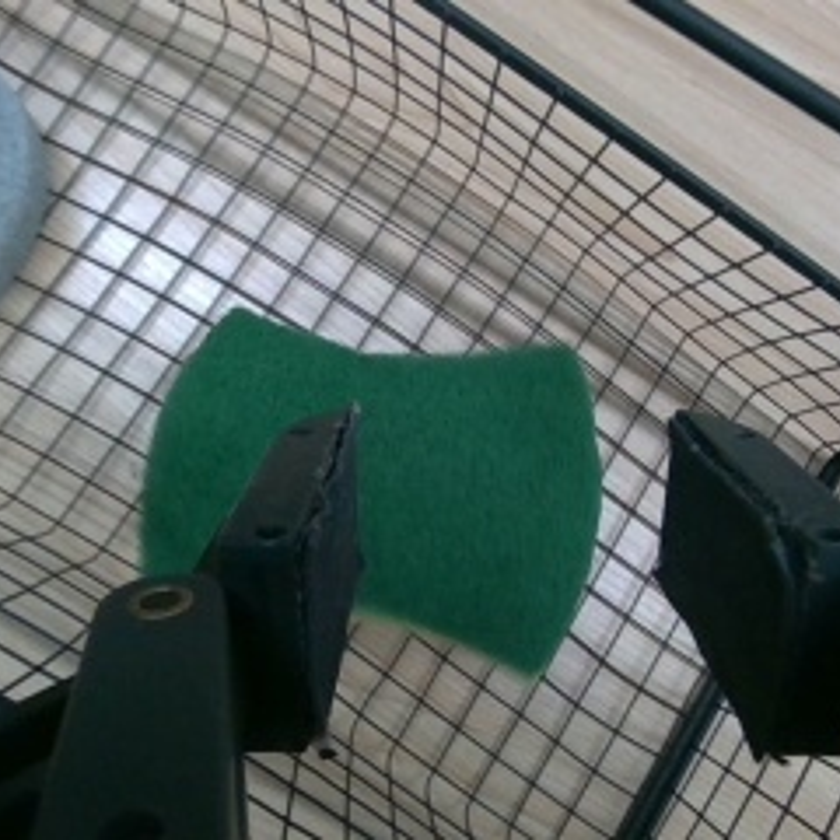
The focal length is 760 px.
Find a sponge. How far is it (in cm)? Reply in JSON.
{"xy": [481, 477], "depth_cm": 18.3}
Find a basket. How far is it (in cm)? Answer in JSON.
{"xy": [330, 166], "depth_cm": 21.7}
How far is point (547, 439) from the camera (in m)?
0.186
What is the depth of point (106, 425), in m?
0.199
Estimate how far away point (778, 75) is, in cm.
10.3
